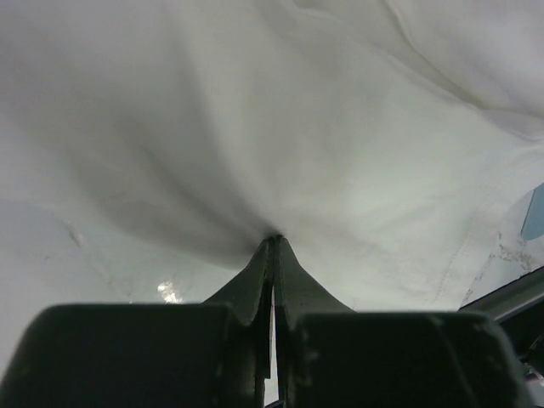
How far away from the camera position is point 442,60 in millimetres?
133

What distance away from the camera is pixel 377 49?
123 millimetres

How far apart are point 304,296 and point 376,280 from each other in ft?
0.376

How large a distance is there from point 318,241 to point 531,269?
20.2cm

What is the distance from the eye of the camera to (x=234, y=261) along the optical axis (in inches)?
5.84

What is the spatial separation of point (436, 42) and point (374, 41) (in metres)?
0.027

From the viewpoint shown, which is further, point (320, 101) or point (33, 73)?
point (320, 101)

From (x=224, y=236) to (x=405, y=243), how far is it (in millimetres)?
101

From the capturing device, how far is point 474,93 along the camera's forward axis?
14.4 cm

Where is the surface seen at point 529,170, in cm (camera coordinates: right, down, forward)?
(13.9, -1.9, 18.2)

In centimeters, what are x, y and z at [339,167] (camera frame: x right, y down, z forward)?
(2.7, -1.6, 14.2)

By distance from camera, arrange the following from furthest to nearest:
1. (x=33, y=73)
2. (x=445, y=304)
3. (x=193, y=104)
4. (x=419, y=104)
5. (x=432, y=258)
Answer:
(x=445, y=304), (x=432, y=258), (x=419, y=104), (x=193, y=104), (x=33, y=73)

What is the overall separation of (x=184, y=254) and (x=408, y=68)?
0.384ft

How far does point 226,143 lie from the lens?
0.402 feet

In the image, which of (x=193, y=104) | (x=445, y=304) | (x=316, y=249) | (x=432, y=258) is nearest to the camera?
(x=193, y=104)

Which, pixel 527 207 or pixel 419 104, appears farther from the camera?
pixel 527 207

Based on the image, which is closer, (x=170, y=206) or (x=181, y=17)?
(x=181, y=17)

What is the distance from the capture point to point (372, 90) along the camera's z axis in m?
0.130

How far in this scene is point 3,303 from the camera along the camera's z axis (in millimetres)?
121

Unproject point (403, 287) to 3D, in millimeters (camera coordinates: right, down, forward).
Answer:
(75, 49, 196)

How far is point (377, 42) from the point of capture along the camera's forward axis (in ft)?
0.400

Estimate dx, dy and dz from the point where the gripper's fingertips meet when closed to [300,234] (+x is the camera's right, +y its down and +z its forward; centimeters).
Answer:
(1.2, -0.5, 0.3)

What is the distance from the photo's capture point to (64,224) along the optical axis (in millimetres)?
115

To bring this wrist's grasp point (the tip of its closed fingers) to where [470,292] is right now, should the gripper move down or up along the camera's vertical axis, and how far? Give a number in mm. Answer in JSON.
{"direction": "down", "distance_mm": 44}

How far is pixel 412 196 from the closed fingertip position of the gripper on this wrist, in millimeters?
74

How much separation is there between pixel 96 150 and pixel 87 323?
0.091 metres

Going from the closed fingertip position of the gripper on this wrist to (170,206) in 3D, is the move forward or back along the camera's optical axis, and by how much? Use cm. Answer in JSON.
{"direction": "back", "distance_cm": 2.2}
